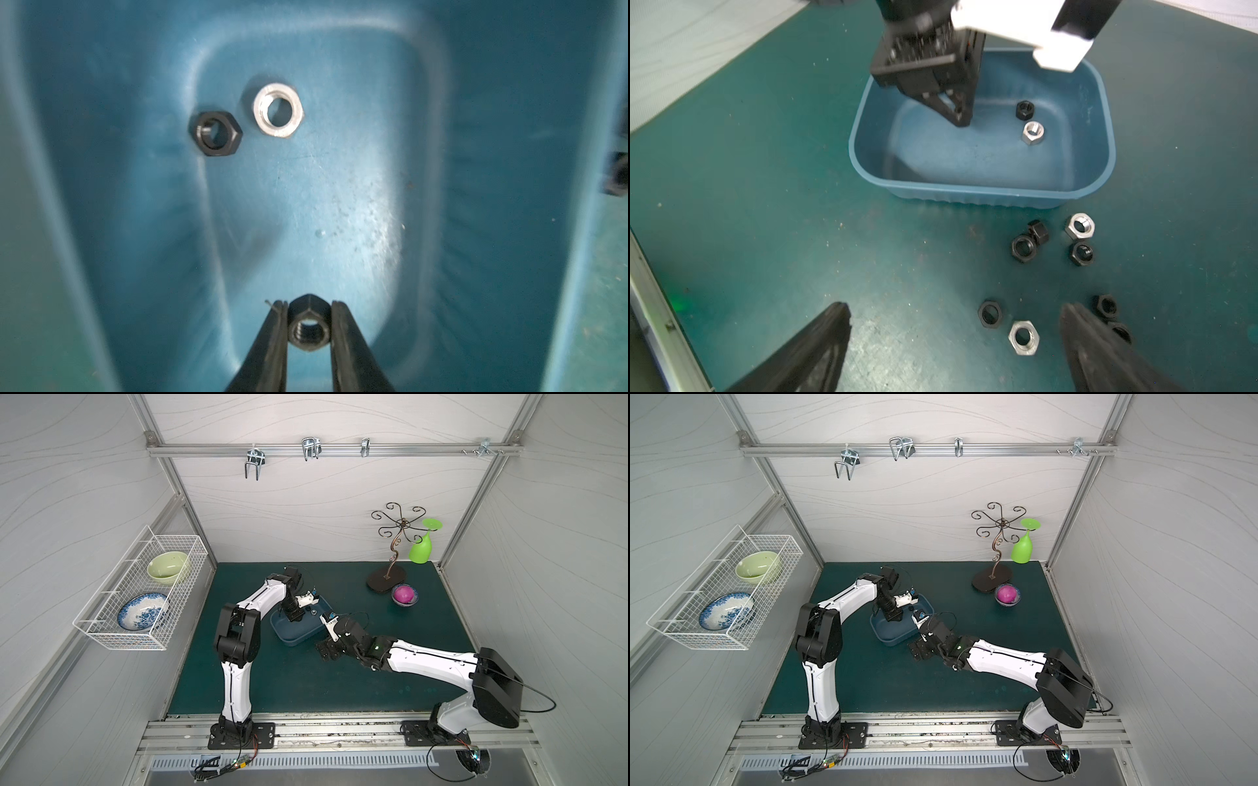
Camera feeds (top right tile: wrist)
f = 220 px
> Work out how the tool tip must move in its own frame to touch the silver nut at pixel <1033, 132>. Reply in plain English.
The gripper-frame move from the fingertips to the silver nut at pixel <1033, 132> is 105 millimeters right, 24 millimeters up and 224 millimeters forward.
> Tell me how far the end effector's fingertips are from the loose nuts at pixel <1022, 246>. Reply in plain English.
The loose nuts at pixel <1022, 246> lies roughly 157 millimeters from the fingertips.
